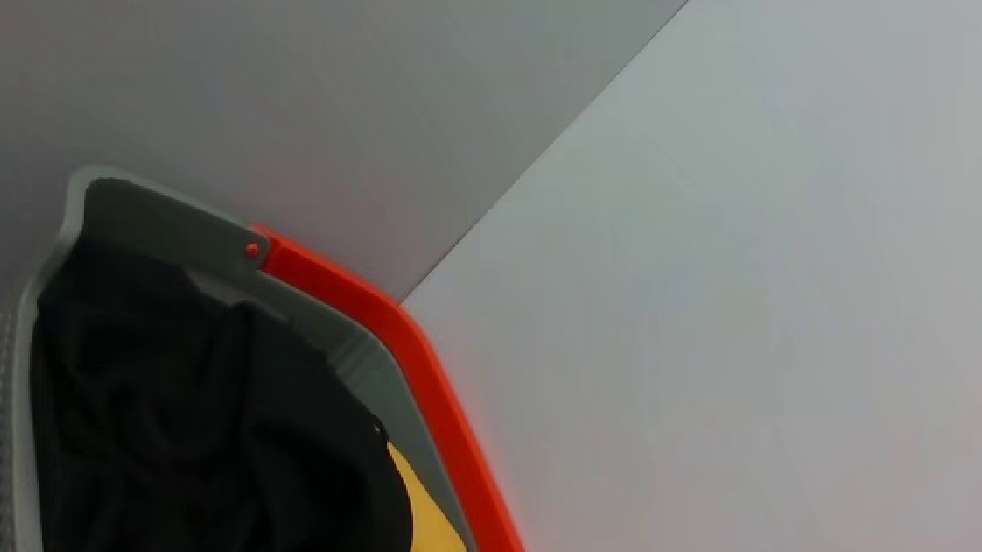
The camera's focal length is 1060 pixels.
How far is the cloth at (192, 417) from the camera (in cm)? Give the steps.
Physical span ≈ 14.4 cm
Endpoints: (34, 417), (371, 417)
Apparent span = 371 - 34 = 337 px
Distance = focal length × physical span / apparent span = 1060 × 14.4 / 337 = 45.3 cm
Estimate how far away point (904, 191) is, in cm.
54.0
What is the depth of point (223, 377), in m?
0.503
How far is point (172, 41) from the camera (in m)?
0.608
